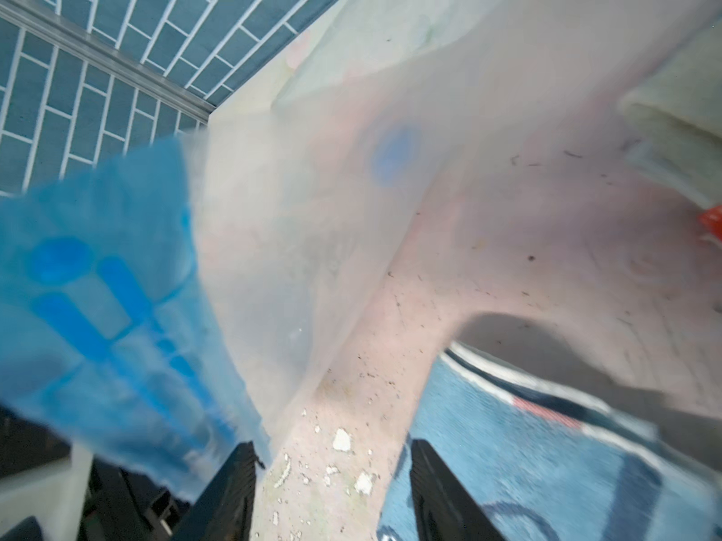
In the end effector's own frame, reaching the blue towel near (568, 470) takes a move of 4.4 in right, 1.9 in down and 1.1 in forward.
